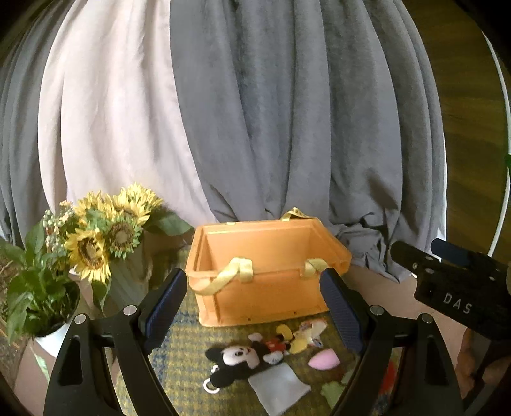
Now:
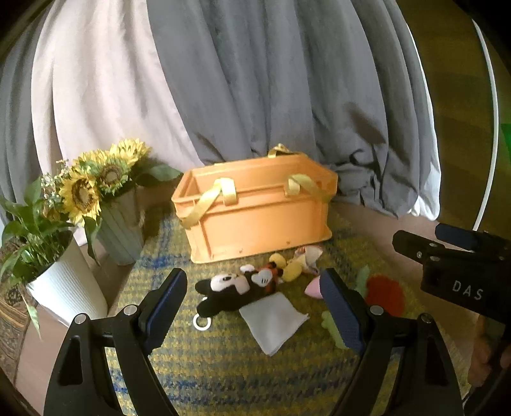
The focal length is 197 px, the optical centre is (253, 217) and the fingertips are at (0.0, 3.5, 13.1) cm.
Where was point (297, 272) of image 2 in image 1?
[303, 347]
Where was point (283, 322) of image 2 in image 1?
[288, 391]
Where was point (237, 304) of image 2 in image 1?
[246, 374]
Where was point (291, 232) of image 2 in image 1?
[299, 303]
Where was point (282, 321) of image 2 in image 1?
[286, 390]
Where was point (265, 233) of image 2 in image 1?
[274, 304]
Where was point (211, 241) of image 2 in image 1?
[222, 308]
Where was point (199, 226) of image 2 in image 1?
[211, 295]
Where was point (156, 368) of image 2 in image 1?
out of view
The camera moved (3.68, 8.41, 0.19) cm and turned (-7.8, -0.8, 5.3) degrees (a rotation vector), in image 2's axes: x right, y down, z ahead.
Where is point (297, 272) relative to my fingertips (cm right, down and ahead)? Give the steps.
Match in image 1: (303, 347)
Lens distortion: too large to triangulate
Depth by eye ≈ 29.7 cm
Right of the camera ≈ 7.0 cm
Down from the camera ≈ 8.6 cm
From the fingertips = (right, down, depth) - fingertips = (7.0, 8.6, 29.7) - (0.0, 3.5, 13.1) = (7.0, 5.1, 16.6) cm
Would the fingertips close on that exact spot? no
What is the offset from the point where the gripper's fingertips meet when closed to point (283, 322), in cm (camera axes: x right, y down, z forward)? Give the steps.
Match in image 1: (288, 391)
Lens distortion: too large to triangulate
Depth by eye ≈ 24.0 cm
Right of the camera ≈ 4.2 cm
Down from the camera ≈ 14.3 cm
From the fingertips = (right, down, depth) - fingertips = (4.2, 14.3, 24.0) - (0.0, 3.5, 13.1) = (4.2, 10.8, 10.9) cm
Would the fingertips close on that exact spot? no
